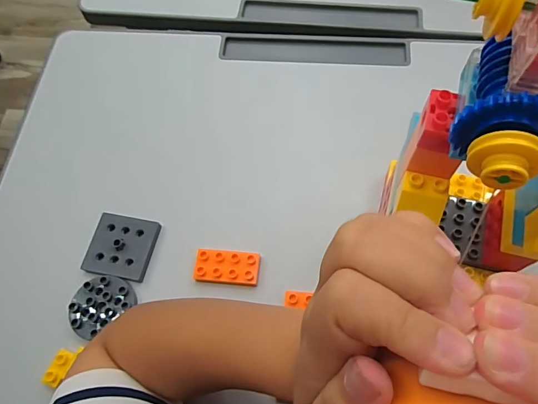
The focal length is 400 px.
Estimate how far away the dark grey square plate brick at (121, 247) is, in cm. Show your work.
Endpoints: (130, 217), (110, 276)
True span ≈ 6.6 cm
Span in pixels = sqrt((130 - 110)^2 + (276 - 217)^2) = 62 px
Distance = focal length * true span / span in pixels = 400 * 6.6 / 62 = 42.6 cm
